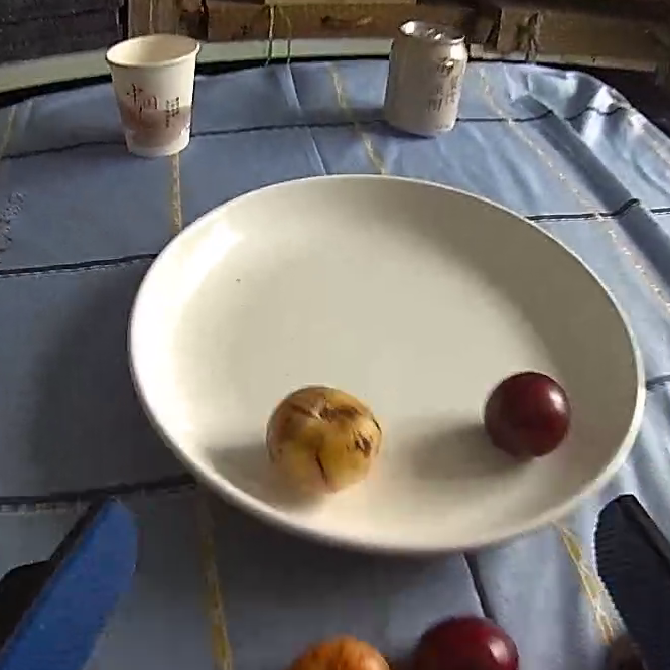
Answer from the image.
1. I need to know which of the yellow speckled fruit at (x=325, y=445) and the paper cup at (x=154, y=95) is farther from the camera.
The paper cup.
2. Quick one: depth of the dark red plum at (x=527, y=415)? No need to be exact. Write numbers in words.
Twenty-six centimetres.
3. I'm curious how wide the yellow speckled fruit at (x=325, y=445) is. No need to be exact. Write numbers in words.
Four centimetres.
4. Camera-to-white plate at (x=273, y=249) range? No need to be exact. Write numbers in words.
Thirty-six centimetres.
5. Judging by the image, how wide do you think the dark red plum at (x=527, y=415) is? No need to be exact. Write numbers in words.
Four centimetres.
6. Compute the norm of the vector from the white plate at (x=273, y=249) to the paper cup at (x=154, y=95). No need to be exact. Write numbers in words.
Seventeen centimetres.
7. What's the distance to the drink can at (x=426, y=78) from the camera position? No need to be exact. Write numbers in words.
Forty-eight centimetres.
